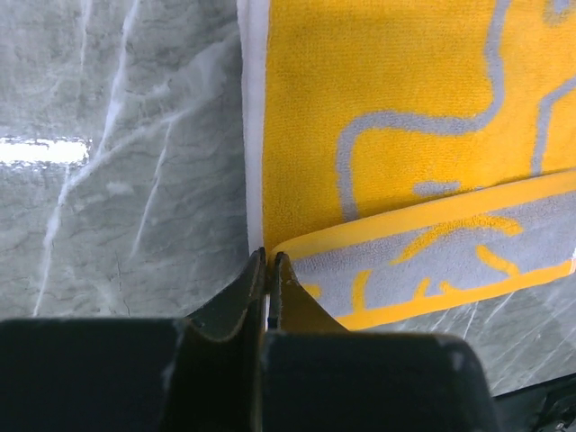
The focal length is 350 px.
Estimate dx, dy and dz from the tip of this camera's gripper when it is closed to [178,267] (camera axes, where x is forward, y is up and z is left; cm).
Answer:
(0.8, -0.4, 4.2)

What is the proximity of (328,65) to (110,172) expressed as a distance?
3.62 inches

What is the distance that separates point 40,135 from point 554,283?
339 mm

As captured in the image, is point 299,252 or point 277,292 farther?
point 299,252

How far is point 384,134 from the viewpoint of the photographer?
0.157 meters

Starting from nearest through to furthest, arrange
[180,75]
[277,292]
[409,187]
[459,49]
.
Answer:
[277,292]
[180,75]
[459,49]
[409,187]

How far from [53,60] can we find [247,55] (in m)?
0.061

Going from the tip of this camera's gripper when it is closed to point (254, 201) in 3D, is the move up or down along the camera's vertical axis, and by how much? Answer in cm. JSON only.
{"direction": "up", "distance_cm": 2.5}

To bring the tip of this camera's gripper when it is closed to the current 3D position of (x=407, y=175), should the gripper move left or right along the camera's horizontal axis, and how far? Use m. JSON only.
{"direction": "right", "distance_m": 0.064}

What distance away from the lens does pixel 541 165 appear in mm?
197

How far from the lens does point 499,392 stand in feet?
1.088

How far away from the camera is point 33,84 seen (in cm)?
11.0

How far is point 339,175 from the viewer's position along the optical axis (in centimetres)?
16.0

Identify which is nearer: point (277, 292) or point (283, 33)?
point (277, 292)

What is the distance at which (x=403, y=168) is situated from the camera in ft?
0.552

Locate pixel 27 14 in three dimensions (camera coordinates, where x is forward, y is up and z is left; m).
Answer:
(0.102, 0.059, 0.076)

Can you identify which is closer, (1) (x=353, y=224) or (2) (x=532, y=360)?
(1) (x=353, y=224)

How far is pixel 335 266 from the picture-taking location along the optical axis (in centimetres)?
18.4

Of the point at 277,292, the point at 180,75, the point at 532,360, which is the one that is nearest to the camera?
the point at 277,292

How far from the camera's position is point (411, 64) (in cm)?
14.5

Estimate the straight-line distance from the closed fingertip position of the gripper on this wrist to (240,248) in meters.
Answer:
0.021

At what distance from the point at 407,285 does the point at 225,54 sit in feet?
0.524

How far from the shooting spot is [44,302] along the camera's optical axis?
5.66 inches

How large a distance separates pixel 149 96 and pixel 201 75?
0.019 meters

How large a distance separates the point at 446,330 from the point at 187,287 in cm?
19.0

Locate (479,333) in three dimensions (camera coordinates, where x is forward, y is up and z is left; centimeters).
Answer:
(26.9, -8.9, -14.8)

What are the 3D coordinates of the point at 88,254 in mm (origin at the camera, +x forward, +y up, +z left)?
(140, -14, 80)
